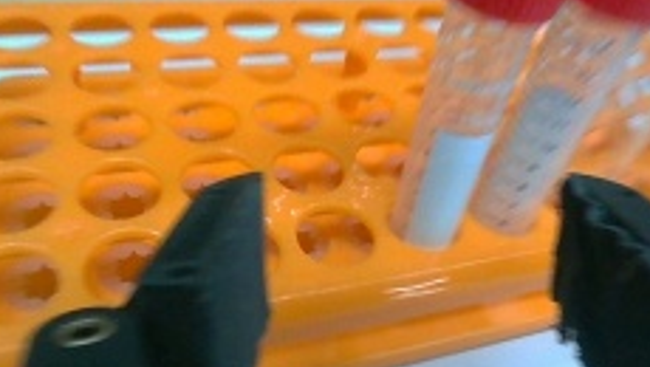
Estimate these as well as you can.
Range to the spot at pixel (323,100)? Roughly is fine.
approx. 18 centimetres
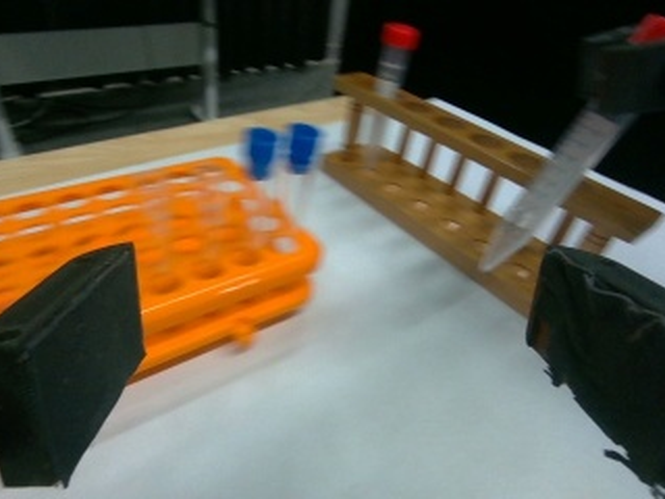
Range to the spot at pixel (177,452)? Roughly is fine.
approx. 20 centimetres
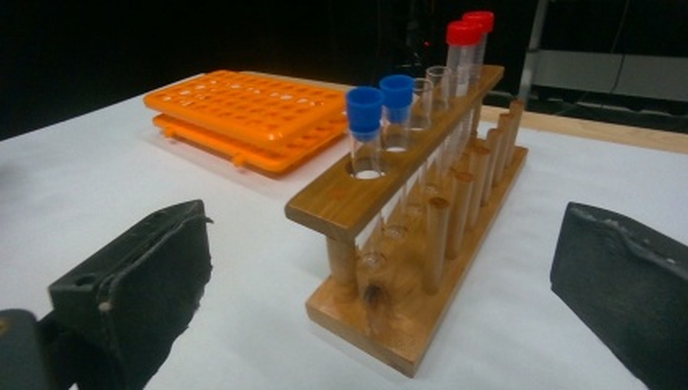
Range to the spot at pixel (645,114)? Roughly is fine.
approx. 169 centimetres
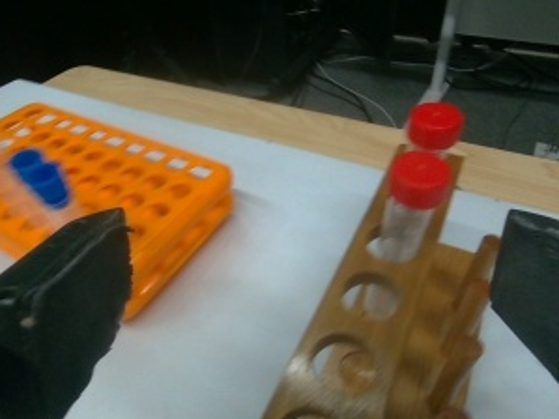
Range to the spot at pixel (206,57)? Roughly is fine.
approx. 153 centimetres
